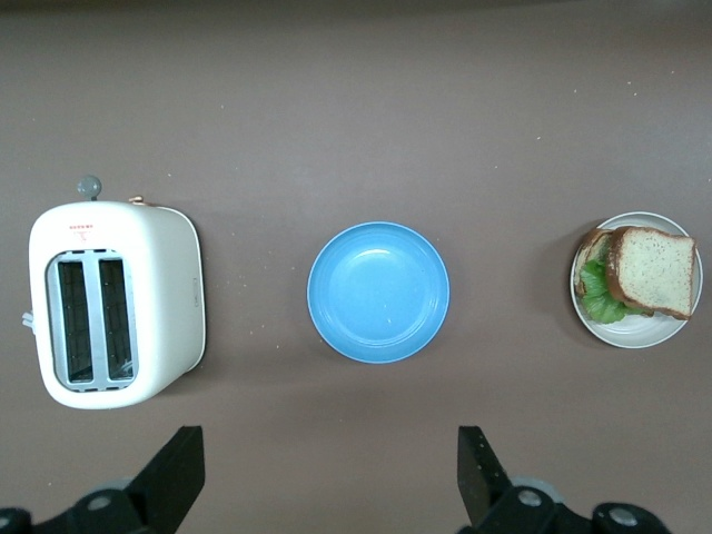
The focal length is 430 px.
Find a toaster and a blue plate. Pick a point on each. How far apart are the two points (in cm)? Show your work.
Toaster: pixel (117, 272), depth ≈ 47.3 cm
Blue plate: pixel (379, 286), depth ≈ 61.9 cm
Offset in the image plane ≈ 29.7 cm
Depth offset = 61.9 − 47.3 = 14.6 cm
Total distance = √(offset in the image plane² + depth offset²) = √(29.7² + 14.6²) = 33.1 cm
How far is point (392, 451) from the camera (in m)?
0.641
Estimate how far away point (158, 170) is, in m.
0.599
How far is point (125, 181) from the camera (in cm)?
59.8
